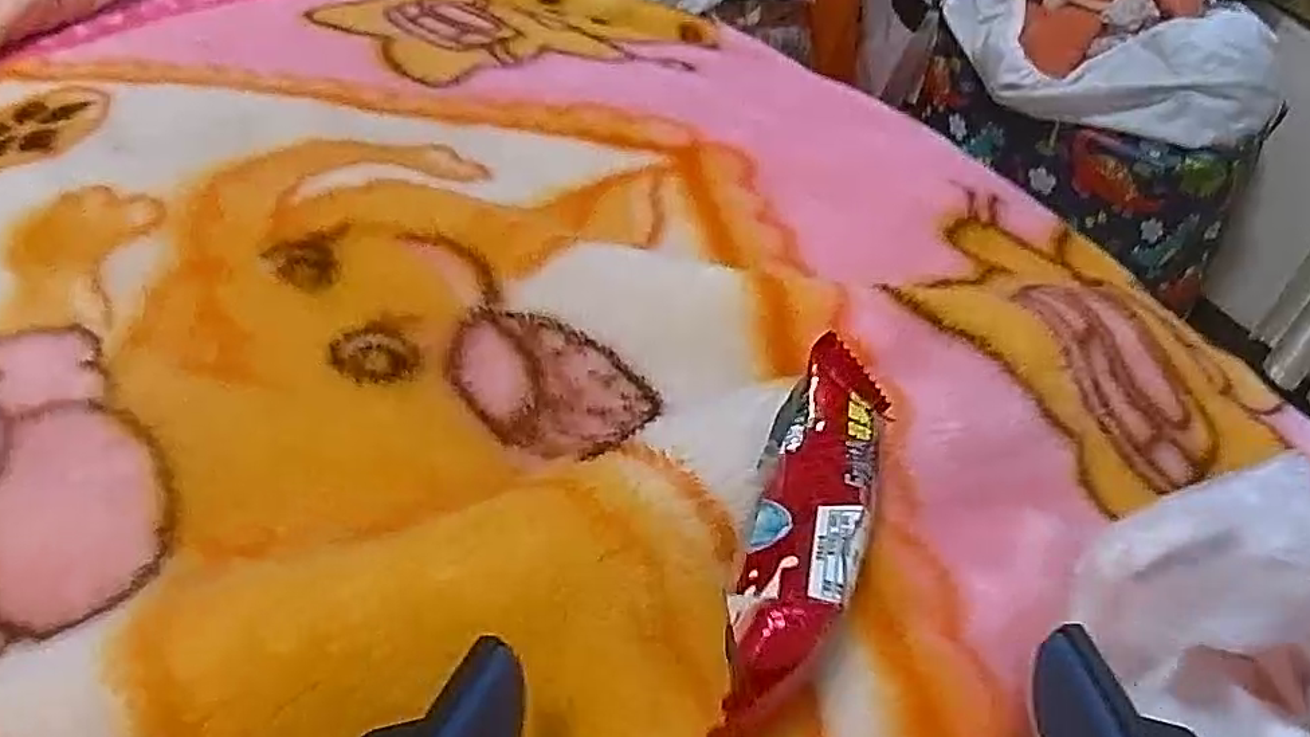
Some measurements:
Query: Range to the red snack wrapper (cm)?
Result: ~16.4 centimetres.
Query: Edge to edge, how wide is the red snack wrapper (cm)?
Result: ~2.3 centimetres.
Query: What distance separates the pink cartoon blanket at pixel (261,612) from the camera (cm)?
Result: ~12.9 centimetres.
